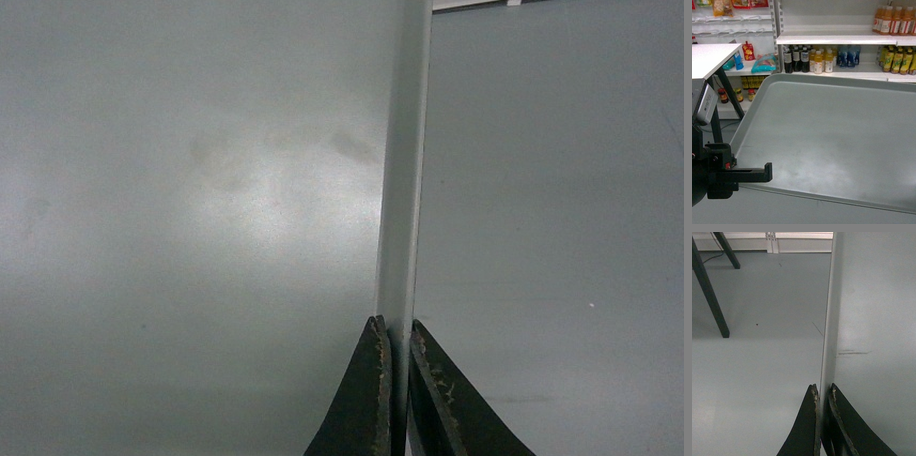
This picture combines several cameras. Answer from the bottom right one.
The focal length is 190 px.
Q: distance between the spot at (893,239) and the spot at (897,342) (centimetres)? Roughly 7.1 cm
distance from the spot at (701,284) to the spot at (803,401) (centimetres)? Roughly 92.6 cm
how far away is the spot at (701,284) from the camera in this shot
(Unit: centimetres) Roughly 83.5 cm
please estimate depth for the spot at (897,342)
(Unit: centimetres) Roughly 10.8 cm
How long would a straight line from the spot at (905,430) to the spot at (886,258) be (centimetres)? Roughly 10.3 cm
Which sits further from the lens, the spot at (886,258) or the spot at (863,424)? The spot at (886,258)
